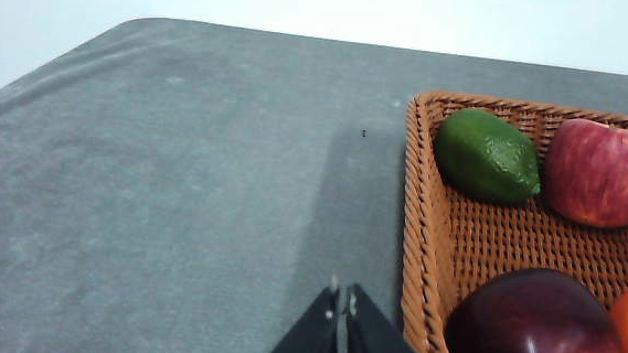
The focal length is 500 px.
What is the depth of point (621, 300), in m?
0.233
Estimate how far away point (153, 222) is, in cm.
33.1
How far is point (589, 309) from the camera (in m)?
0.205
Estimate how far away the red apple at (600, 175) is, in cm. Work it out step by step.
True span ≈ 6.5 cm
Opposite edges: (591, 225), (609, 127)
Apparent span = √((609 − 591)² + (225 − 127)²) = 100 px
Depth = focal length × true span / apparent span = 500 × 6.5 / 100 = 32.5 cm
